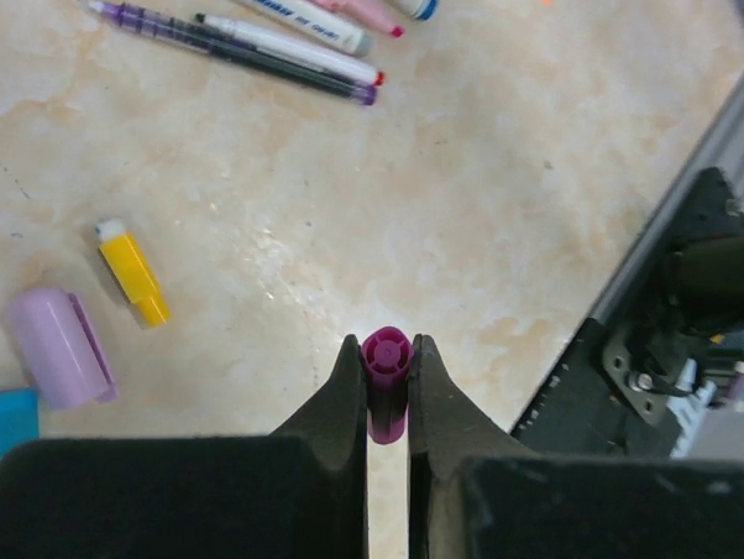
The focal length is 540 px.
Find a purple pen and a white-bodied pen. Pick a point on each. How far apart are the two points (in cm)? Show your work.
Purple pen: at (176, 31), depth ~ 20.8 cm
White-bodied pen: at (271, 42), depth ~ 22.8 cm
Offset in the image plane ~ 3.3 cm
Depth offset = 22.8 - 20.8 = 2.0 cm
Distance = sqrt(offset in the image plane**2 + depth offset**2) = sqrt(3.3**2 + 2.0**2) = 3.9 cm
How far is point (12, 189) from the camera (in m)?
0.184
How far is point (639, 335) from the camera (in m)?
0.341
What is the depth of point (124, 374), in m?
0.199
